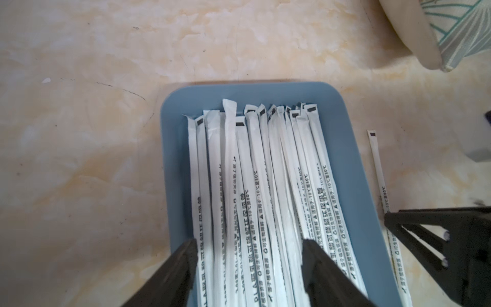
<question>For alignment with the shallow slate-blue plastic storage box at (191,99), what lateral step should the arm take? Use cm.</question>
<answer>Left by 5.2cm.</answer>
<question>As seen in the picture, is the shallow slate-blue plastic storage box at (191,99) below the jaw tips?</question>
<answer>No.</answer>
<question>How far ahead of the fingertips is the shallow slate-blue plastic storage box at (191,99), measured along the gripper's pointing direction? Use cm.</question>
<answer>10.4cm.</answer>
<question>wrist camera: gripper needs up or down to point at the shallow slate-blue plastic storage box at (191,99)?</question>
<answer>Up.</answer>
